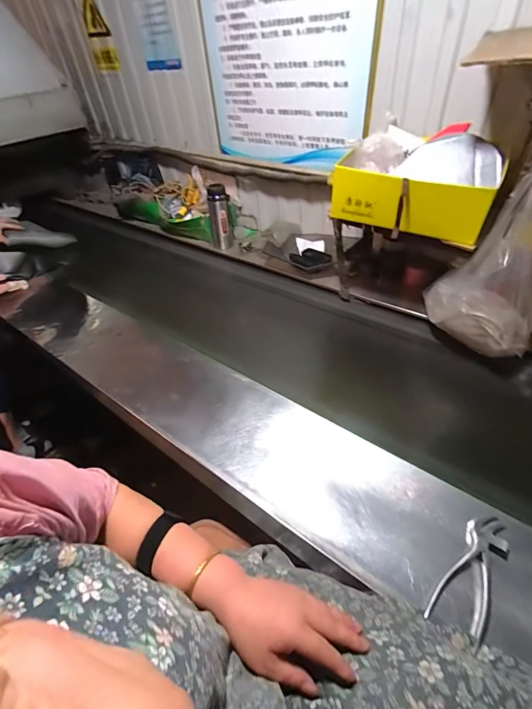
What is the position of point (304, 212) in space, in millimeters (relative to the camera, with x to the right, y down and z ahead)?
(146, -536, 1258)

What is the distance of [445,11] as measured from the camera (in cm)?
73.8

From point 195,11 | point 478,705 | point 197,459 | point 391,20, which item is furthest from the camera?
point 195,11

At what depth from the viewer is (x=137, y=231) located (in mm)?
1541

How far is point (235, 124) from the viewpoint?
47.78 inches

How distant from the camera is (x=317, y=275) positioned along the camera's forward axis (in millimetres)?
1133

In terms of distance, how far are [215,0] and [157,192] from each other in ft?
2.229

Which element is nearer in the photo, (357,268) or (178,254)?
(357,268)

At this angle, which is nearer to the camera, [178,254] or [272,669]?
[272,669]

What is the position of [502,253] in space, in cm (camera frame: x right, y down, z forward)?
(44.3, -18.9, 62.3)

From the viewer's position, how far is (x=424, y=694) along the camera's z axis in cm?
33.8

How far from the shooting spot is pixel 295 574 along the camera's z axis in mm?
454

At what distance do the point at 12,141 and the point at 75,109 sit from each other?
0.302m

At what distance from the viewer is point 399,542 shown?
0.531 m

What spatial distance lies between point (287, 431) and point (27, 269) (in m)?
0.938

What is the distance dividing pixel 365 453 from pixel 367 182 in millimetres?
584

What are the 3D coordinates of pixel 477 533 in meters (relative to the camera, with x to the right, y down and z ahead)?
(0.334, 0.283, 0.525)

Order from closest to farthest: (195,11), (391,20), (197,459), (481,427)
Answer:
(197,459)
(481,427)
(391,20)
(195,11)

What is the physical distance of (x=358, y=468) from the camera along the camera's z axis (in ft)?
2.042

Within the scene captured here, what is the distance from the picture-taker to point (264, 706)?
0.986 feet

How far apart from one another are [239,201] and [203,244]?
0.779 feet

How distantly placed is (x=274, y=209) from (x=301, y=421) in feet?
3.224

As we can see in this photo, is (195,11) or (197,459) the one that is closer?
(197,459)
